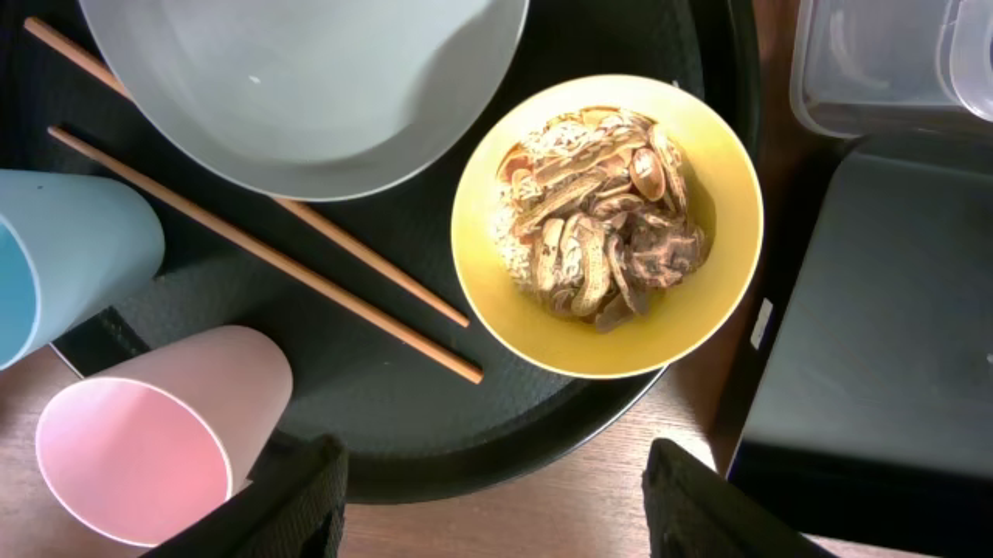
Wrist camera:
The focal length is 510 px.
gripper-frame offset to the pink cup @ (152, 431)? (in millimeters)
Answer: Left by 150 mm; down by 82 mm; forward by 99 mm
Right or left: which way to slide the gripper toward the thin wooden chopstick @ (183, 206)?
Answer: Left
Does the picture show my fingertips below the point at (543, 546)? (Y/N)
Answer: N
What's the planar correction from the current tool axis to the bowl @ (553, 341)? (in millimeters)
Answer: Right by 27 mm; down by 49 mm
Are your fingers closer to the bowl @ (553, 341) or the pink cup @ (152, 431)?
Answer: The bowl
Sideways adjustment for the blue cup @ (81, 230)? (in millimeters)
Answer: Left by 164 mm
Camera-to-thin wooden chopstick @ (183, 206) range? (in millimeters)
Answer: Approximately 246 mm
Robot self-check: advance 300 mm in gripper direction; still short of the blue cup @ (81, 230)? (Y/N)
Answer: N
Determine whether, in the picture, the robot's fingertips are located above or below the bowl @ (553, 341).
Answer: Below
